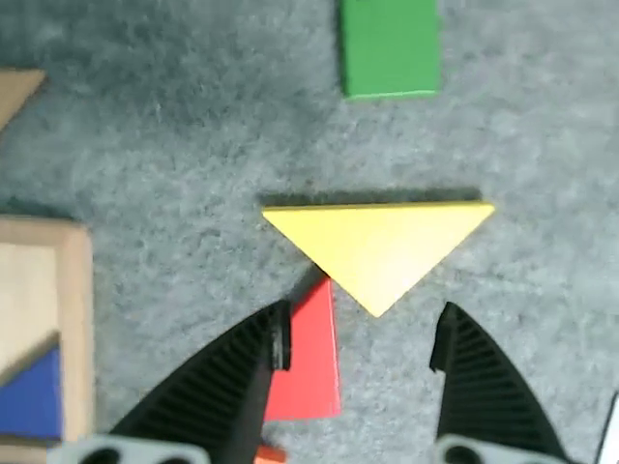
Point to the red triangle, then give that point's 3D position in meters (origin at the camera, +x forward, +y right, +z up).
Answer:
(308,363), at (0.195, -0.006, -0.059)

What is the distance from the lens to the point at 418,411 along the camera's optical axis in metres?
0.215

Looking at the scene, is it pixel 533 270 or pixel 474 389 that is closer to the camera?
pixel 474 389

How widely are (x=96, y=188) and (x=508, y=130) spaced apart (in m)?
0.173

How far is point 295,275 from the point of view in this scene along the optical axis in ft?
0.639

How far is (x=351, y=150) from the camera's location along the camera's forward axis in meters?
0.182

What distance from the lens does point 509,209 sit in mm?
190

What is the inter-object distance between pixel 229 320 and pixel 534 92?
16.3 cm

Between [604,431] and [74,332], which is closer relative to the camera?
[74,332]

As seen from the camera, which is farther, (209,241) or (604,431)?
(604,431)

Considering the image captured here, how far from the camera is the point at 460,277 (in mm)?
198

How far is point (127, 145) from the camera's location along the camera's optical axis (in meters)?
0.178

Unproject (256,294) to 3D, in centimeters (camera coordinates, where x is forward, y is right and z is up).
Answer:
(19.6, -2.9, -2.8)

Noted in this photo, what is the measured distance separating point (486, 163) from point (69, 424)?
220mm

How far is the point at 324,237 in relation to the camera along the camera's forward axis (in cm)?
18.1

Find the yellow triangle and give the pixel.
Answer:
[378, 242]

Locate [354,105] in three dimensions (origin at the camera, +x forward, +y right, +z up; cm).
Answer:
(17.7, 1.4, 5.2)

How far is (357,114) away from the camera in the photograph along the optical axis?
17.8 centimetres

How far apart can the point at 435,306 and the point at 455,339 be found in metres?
0.098
